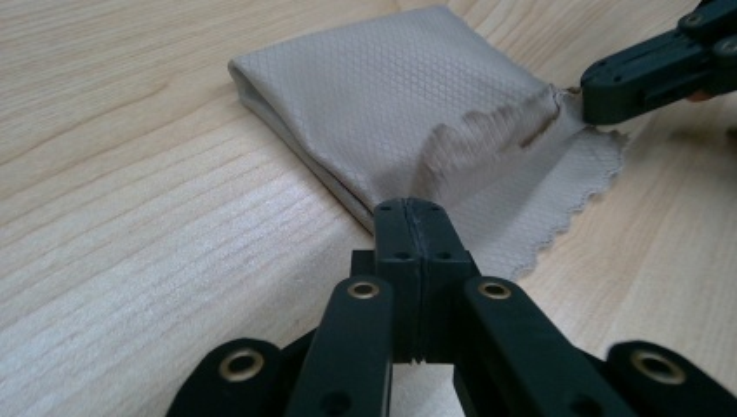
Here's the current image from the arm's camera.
Of pixel (652, 35) and pixel (564, 304), which one is farther from the camera? Answer in JSON.
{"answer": "pixel (652, 35)"}
How much distance separates the camera from pixel (172, 150) in cm? Answer in JSON.
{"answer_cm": 12.8}
What's the distance from my viewpoint to pixel (478, 91) in cm? Answer in JSON.
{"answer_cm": 15.9}
quick check: pixel (207, 320) or pixel (718, 278) closer to cam? Answer in JSON.
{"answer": "pixel (207, 320)"}
Please tell me the depth of pixel (480, 329) as seen from the camera. [cm] Answer in JSON.
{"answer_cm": 6.1}
how far away is pixel (207, 320) from pixel (478, 91)
[cm] Answer in JSON.
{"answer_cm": 13.4}
